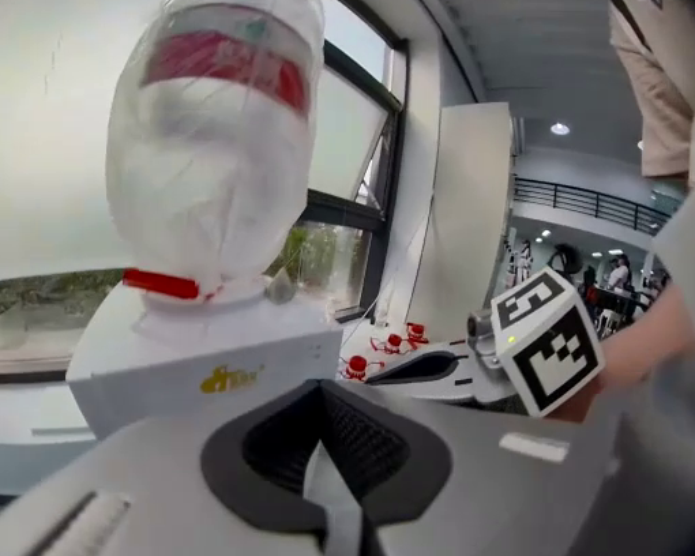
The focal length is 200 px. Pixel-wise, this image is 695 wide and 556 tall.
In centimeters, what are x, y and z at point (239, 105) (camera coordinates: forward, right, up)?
(13.5, -9.1, 15.4)

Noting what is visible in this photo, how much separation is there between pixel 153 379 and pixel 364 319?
1394 mm

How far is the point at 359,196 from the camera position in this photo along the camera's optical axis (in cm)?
140.5

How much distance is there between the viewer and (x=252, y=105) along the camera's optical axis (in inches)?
5.65

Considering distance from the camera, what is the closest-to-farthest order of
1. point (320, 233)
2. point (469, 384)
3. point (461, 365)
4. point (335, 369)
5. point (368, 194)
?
point (469, 384) < point (461, 365) < point (335, 369) < point (320, 233) < point (368, 194)

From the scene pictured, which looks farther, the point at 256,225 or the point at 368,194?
the point at 368,194

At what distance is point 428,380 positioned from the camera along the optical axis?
0.527 feet

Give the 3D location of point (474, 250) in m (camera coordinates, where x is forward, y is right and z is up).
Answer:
(1.055, 0.701, 0.154)

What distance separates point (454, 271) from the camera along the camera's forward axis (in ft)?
3.733

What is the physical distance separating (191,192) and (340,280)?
129.5cm

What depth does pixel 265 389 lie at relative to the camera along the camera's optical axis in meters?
0.195

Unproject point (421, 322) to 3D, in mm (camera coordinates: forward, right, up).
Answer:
(1280, 477, -280)

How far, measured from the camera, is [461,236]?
1.102 metres

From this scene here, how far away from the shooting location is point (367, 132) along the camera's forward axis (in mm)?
1216

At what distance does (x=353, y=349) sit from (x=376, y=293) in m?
0.583

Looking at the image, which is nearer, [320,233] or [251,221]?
[251,221]

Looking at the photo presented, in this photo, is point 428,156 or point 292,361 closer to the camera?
point 292,361

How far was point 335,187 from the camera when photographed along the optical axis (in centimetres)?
118.0

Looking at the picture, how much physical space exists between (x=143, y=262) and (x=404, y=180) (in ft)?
4.756

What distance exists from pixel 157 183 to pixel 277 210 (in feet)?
0.425

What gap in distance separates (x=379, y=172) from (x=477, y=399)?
1.489 metres

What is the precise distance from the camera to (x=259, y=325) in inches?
8.03

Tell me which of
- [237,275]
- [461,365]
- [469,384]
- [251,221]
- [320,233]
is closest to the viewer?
[469,384]
